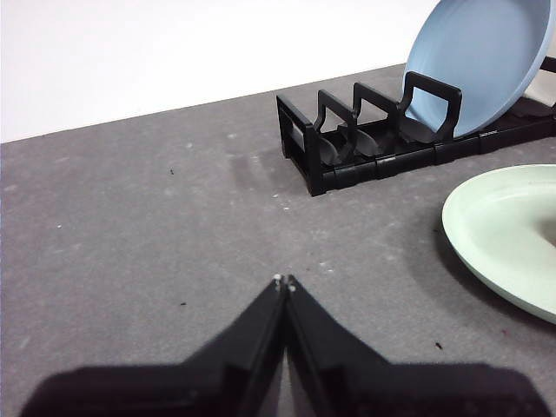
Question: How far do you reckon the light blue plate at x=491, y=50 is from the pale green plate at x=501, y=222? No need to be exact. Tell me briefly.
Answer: roughly 22 centimeters

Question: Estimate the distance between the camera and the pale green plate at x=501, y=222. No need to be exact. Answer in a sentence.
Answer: It's 33 centimeters away.

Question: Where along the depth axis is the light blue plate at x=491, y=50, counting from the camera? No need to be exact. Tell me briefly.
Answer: Close to 44 centimeters.

